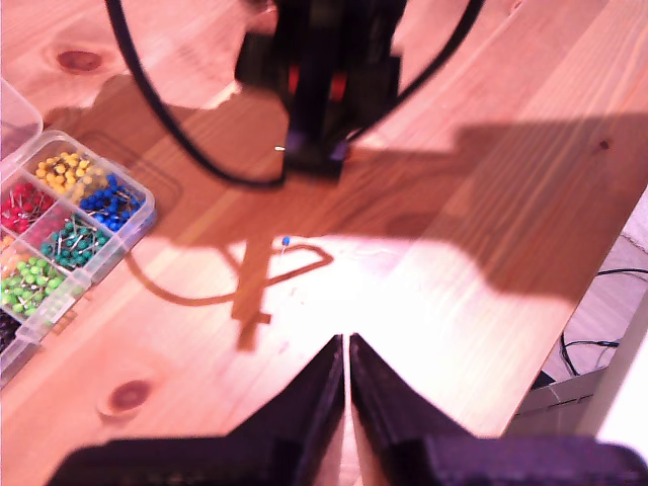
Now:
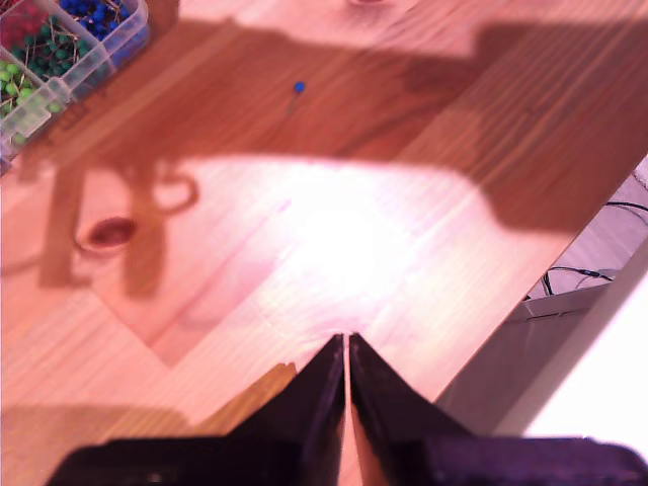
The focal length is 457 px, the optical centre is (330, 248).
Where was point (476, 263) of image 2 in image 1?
[467, 379]
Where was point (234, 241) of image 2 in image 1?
[240, 388]
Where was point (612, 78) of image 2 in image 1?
[560, 192]
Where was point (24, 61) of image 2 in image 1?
[51, 255]
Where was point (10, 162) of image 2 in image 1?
[39, 343]
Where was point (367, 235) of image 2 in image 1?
hidden
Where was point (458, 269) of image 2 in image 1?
[451, 387]
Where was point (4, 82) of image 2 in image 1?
[35, 275]
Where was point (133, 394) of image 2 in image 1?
out of view
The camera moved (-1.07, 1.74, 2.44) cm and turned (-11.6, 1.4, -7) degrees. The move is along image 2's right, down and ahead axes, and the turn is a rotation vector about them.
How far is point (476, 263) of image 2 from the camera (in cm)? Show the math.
Match in image 1: (467, 379)
Lens distortion: small
Without the rotation = (467, 379) rotated by (11.6, -1.4, 7) degrees = (439, 297)
Parallax in x = 439 - 476 = -37 px
Pixels from centre = 439 - 330 = 109 px
Depth = (focal length * move right - pixels from centre * move ahead) / parallax = (457 * (-1.07) - 109 * 2.44) / (-37) = (-488.99 - 265.96) / (-37) = -754.95 / (-37) = 20.4 cm
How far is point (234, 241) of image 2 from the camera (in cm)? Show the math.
Match in image 1: (240, 388)
Lens distortion: small
Without the rotation = (240, 388) rotated by (11.6, -1.4, 7) degrees = (222, 280)
Parallax in y = 280 - 241 = 39 px
Pixels from centre = 280 - 248 = 32 px
Depth = (focal length * move down - pixels from centre * move ahead) / parallax = (457 * 1.74 - 32 * 2.44) / 39 = (795.18 - 78.08) / 39 = 717.1 / 39 = 18.4 cm
